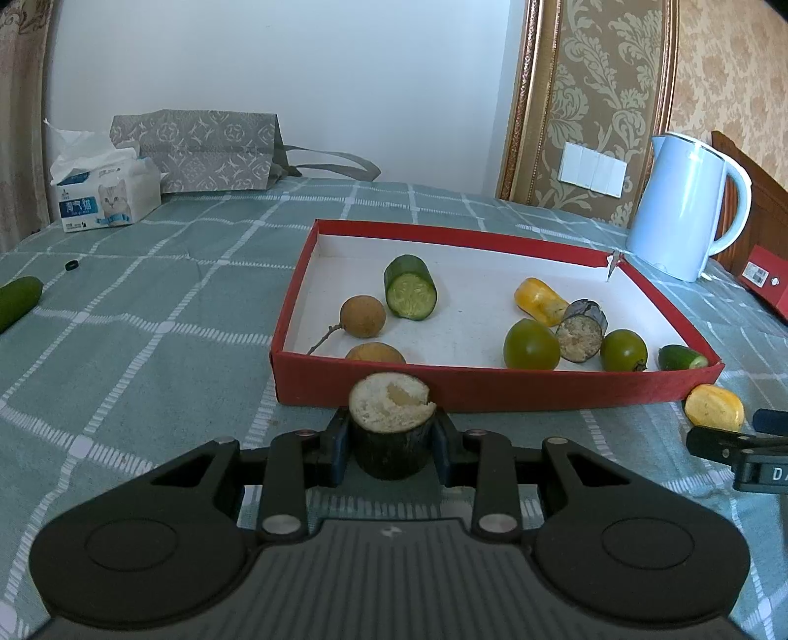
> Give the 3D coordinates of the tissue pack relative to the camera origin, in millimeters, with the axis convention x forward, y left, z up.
(333, 334, 163)
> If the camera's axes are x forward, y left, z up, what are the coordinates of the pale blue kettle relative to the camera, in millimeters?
(438, -444, 159)
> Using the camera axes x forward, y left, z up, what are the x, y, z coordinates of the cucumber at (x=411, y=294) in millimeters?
(235, -13, 22)
